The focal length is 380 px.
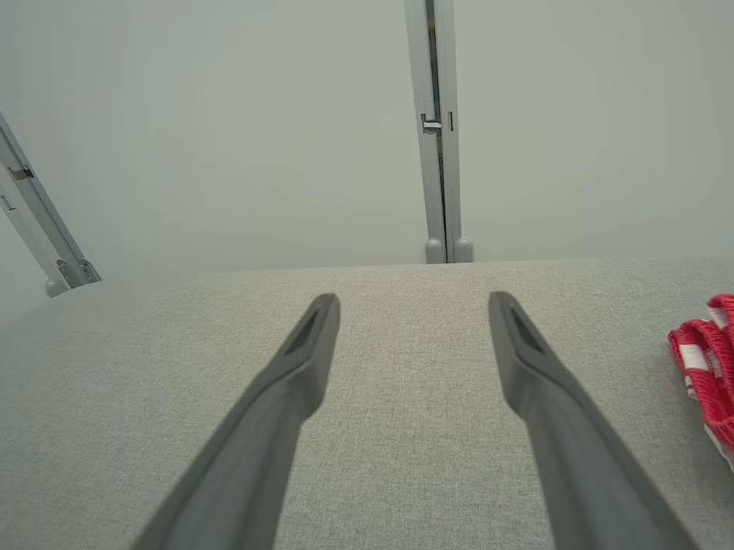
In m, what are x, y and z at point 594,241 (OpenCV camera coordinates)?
(0.473, -0.069, 0.745)

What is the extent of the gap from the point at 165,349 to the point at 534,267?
0.43 metres

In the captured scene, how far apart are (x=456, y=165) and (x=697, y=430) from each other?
0.61 metres

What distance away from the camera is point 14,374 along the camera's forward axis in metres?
0.44

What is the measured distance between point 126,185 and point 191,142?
0.779 ft

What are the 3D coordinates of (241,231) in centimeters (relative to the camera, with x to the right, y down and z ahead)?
(-30.9, -10.8, 95.0)

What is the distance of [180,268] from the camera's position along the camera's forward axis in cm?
105.1

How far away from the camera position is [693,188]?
64.2cm

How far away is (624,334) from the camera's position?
318mm

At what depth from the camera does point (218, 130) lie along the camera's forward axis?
0.83 meters

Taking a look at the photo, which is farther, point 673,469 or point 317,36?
point 317,36

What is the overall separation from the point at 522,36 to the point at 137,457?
75.9 cm

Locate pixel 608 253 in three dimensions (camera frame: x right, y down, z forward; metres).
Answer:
(0.507, -0.046, 0.750)

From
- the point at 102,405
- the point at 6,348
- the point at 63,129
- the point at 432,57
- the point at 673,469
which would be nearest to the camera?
the point at 673,469

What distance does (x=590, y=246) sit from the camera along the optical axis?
753 millimetres

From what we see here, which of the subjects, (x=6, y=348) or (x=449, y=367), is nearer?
(x=449, y=367)

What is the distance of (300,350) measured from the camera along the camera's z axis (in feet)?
0.29

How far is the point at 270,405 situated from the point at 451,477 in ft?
0.69

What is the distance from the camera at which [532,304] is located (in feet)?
1.23

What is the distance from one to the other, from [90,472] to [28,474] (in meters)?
0.06

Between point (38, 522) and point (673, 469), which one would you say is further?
point (38, 522)

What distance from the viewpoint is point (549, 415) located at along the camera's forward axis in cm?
7.0

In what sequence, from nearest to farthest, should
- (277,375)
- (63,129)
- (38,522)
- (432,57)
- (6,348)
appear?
(277,375) < (38,522) < (6,348) < (432,57) < (63,129)
